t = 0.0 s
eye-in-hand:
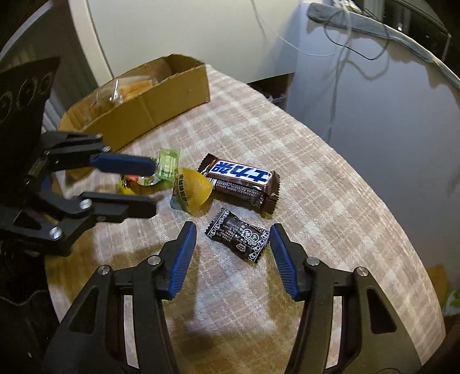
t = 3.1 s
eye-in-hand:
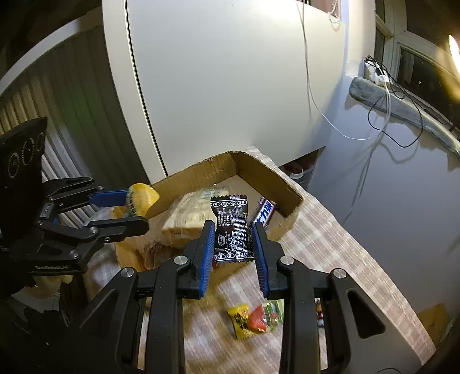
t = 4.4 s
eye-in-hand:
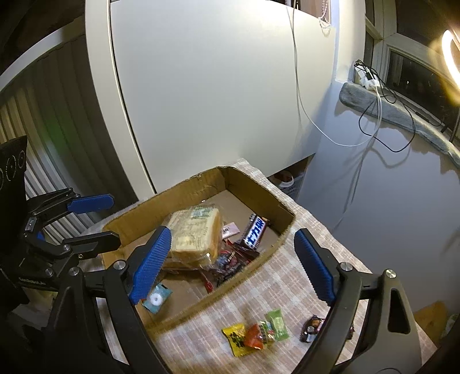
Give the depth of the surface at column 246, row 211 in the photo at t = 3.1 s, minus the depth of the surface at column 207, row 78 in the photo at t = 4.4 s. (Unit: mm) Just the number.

-160

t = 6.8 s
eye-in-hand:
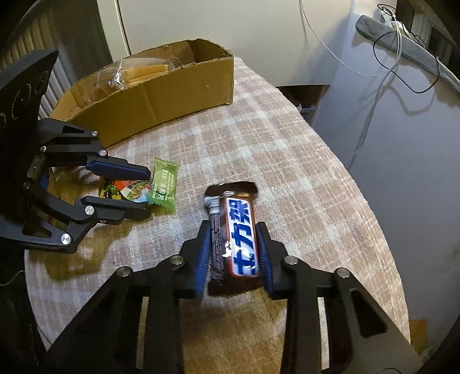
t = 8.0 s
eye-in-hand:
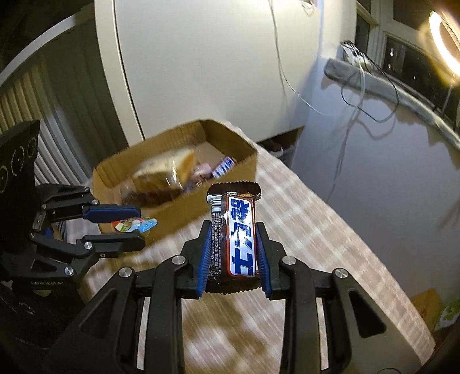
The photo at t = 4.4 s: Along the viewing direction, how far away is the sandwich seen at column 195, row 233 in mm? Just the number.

221

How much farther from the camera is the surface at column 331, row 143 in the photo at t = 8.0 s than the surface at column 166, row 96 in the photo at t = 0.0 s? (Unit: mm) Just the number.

407

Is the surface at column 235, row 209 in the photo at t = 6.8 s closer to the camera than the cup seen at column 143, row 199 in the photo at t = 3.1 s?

yes

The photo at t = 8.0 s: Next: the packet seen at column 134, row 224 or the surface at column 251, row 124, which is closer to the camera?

packet seen at column 134, row 224

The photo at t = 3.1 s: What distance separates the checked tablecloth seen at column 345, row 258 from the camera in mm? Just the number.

220

